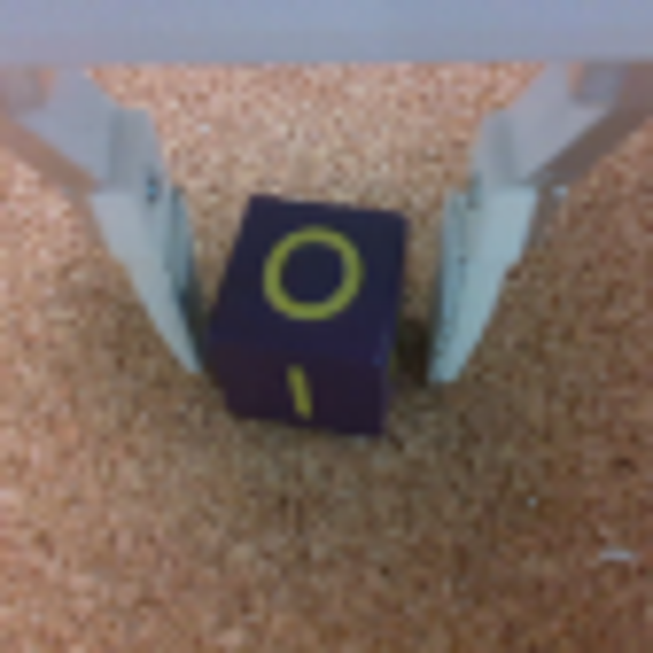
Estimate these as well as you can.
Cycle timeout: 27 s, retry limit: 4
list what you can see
A dark purple cube with markings, two pale gripper fingers, and a speckled brown surface.
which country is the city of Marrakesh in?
Marrakesh is in Morocco.
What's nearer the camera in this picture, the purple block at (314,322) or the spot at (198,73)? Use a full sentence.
Between the purple block at (314,322) and the spot at (198,73), the one that comes first in depth is the purple block at (314,322).
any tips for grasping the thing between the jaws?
Square up to its sides, then close gently
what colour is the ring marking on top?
Yellow
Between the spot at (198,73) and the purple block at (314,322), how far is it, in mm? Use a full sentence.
distance from the purple block at (314,322) to the spot at (198,73) is roughly 105 mm
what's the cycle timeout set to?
The cycle timeout is 27 s.
